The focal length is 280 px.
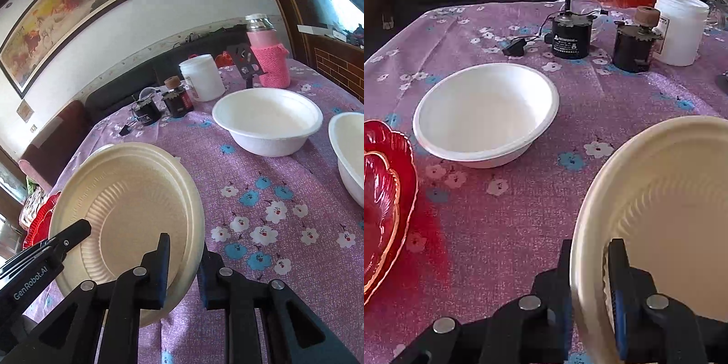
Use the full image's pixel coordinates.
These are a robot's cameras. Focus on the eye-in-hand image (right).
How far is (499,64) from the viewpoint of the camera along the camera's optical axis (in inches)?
10.98

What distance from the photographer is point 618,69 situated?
0.37 metres

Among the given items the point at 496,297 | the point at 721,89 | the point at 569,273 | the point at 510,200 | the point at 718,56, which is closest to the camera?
the point at 569,273

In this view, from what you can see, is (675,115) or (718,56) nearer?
(675,115)

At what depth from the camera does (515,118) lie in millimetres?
282

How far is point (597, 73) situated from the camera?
0.35 m

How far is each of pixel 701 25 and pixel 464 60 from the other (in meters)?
0.36

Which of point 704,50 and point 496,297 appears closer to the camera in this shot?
point 496,297

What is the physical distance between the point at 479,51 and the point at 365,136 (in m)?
0.25

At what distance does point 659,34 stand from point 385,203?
415 mm

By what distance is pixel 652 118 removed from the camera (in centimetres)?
29.8

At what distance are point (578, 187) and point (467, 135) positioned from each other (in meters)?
0.12

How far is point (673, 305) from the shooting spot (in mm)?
72

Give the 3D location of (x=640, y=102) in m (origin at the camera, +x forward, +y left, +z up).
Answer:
(0.313, -0.111, 0.095)

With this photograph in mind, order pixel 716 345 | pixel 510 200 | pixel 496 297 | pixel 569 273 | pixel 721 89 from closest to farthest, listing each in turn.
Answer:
pixel 716 345
pixel 569 273
pixel 496 297
pixel 510 200
pixel 721 89

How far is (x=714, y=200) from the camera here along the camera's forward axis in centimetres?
14.3

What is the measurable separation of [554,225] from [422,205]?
116mm

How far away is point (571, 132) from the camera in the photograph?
0.927 feet

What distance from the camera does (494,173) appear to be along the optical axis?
0.823 feet

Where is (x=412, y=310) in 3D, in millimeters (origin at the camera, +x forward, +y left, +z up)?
(172, 100, -91)

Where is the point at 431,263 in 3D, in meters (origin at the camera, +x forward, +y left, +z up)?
(0.197, 0.089, -0.061)

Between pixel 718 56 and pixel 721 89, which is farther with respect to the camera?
pixel 718 56

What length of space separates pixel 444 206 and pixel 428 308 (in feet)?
0.29
